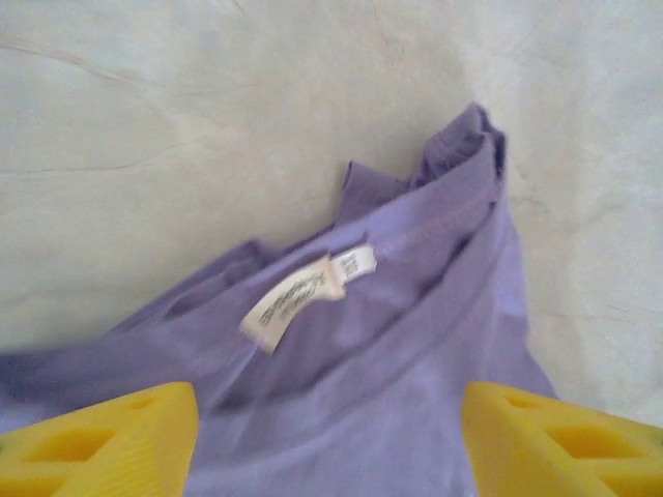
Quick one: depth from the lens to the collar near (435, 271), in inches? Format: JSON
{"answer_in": 7}
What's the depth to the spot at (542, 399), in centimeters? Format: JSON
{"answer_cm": 8}
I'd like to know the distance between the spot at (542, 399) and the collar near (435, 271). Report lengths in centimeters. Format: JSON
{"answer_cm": 10}
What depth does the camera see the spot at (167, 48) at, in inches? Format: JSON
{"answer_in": 6}
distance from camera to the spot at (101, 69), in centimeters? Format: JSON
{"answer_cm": 15}
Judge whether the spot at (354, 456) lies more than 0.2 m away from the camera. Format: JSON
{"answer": false}
